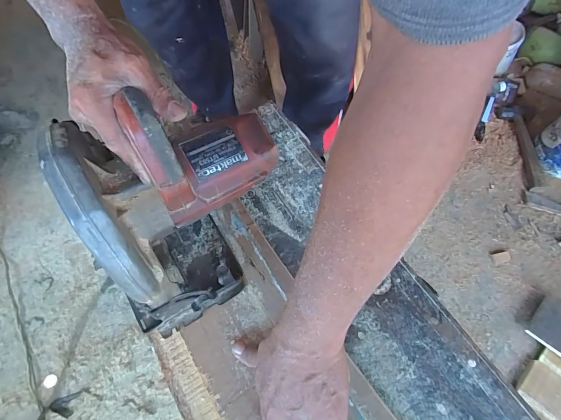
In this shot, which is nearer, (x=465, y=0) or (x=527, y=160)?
(x=465, y=0)

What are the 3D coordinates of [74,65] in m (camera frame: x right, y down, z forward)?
(-0.176, -0.124, 0.289)

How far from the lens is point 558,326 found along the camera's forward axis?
0.857 m

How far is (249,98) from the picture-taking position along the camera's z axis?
121.1cm

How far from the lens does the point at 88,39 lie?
0.293 metres

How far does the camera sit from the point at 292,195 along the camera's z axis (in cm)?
49.5

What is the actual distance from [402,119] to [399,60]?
0.090 feet

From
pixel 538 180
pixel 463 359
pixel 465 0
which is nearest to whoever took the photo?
pixel 465 0

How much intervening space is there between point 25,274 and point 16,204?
209 mm

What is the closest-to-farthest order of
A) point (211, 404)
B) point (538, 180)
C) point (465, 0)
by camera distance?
point (465, 0), point (211, 404), point (538, 180)

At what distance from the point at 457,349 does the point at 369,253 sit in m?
0.290

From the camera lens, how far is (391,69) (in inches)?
6.44

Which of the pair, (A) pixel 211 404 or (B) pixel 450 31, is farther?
(A) pixel 211 404

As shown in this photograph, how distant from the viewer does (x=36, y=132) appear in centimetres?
115.0

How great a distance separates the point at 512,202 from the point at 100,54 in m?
1.198

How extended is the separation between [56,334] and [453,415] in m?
0.908

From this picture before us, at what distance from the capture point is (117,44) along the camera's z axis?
29.7 cm

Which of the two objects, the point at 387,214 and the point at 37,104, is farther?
the point at 37,104

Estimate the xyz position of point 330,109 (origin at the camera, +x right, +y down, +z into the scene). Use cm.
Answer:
(11.0, -22.1, 73.3)

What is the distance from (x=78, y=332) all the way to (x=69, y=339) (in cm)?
2.4

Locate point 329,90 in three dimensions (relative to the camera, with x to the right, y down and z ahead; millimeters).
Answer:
(97, -237, 661)

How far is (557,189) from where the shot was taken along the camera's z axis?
111.5 centimetres

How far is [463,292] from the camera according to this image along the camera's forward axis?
929 mm
